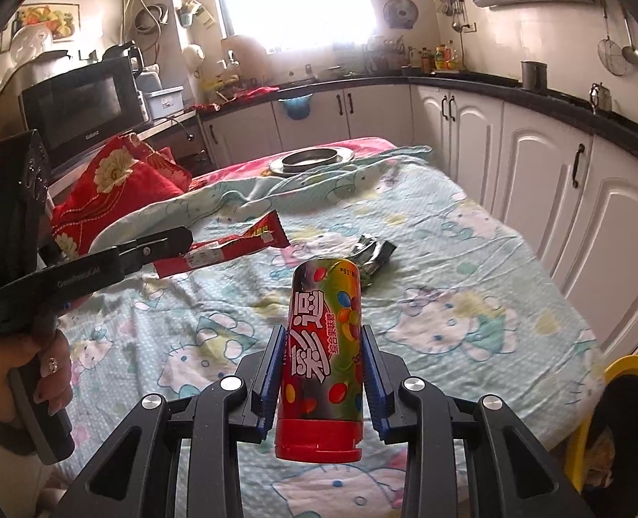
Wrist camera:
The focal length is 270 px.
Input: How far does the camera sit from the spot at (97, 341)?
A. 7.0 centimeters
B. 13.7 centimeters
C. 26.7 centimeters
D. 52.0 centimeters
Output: C
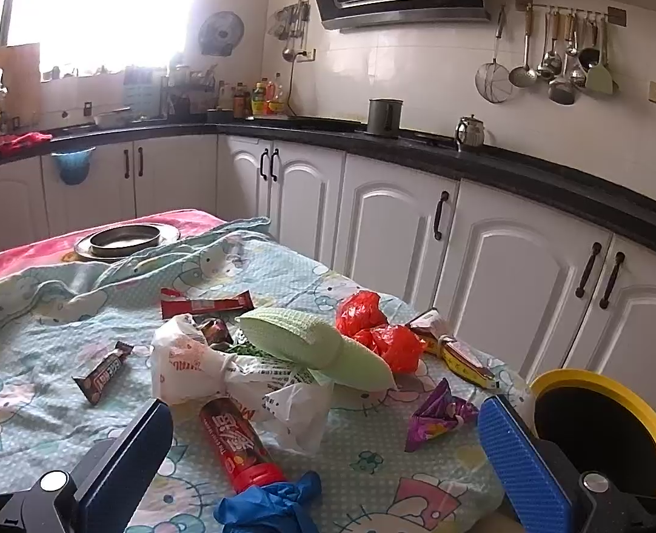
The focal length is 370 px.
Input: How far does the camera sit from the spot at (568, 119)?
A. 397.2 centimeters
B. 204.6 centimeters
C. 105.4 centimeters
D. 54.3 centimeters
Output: C
